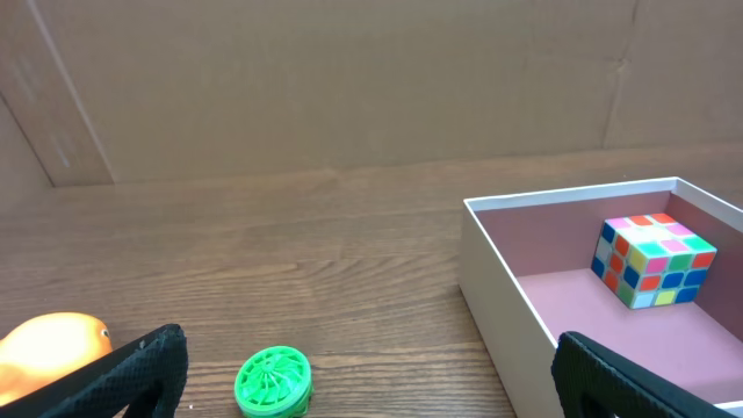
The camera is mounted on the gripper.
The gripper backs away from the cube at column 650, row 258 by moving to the left.
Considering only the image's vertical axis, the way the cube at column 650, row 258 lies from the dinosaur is up.
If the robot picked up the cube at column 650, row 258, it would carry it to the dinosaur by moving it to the left in the frame.
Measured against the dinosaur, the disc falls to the right in the image.
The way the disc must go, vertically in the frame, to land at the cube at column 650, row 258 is up.
